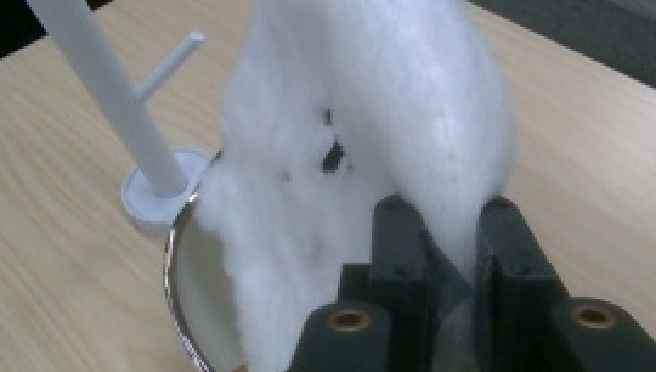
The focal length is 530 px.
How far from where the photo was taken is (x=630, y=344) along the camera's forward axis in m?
0.06

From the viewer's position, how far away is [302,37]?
0.14 m

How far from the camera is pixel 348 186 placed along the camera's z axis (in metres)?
0.13

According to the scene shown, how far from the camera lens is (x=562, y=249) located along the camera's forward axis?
289mm

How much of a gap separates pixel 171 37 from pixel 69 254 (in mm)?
203

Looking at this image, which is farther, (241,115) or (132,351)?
(132,351)

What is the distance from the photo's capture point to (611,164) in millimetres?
321

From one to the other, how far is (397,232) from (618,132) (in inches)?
12.32

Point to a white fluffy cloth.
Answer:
(365, 115)

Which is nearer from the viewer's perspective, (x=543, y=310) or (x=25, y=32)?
(x=543, y=310)

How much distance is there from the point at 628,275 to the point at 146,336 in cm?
26.4

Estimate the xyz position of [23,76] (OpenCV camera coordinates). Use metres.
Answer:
(-0.233, -0.084, 0.439)

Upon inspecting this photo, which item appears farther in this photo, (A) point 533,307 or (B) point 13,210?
(B) point 13,210

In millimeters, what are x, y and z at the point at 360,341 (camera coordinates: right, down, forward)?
(4, 19, 65)

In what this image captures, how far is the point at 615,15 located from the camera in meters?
1.43

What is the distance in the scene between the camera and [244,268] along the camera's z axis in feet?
0.61

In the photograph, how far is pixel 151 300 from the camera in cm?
30.5

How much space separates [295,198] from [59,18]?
0.15 metres
